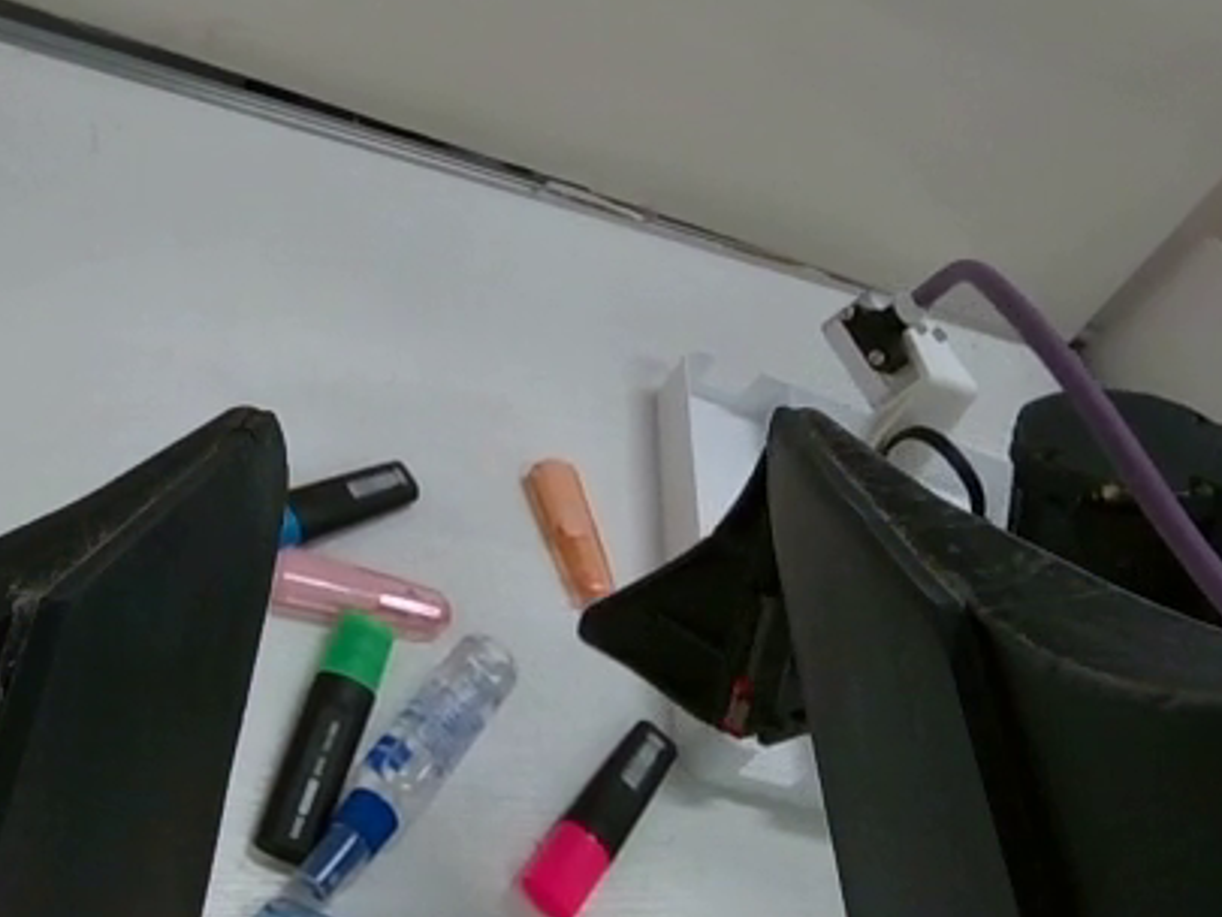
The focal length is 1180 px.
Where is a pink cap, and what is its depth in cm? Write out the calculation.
Pixel: (565, 873)
Edges: (540, 909), (590, 833)
Span in pixels = √((590 - 540)² + (909 - 833)²) = 91 px
True span ≈ 3.5 cm
Distance from the camera = focal length · true span / span in pixels = 1180 · 3.5 / 91 = 45.4 cm
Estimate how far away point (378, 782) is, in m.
0.462
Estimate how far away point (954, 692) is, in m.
0.078
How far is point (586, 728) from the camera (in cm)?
54.1
